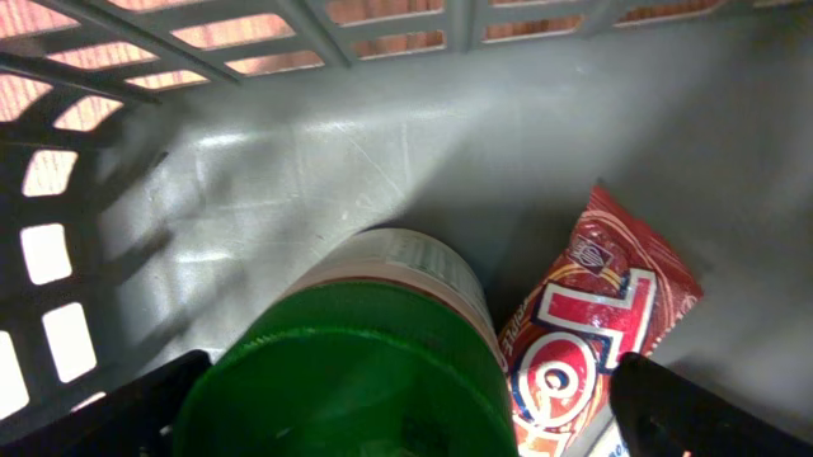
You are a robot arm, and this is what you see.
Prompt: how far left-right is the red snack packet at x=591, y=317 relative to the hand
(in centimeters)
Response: right: 5.6

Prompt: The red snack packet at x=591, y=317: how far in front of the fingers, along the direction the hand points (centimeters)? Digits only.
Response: 3.0

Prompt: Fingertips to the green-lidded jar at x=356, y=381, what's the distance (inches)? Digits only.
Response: 1.1

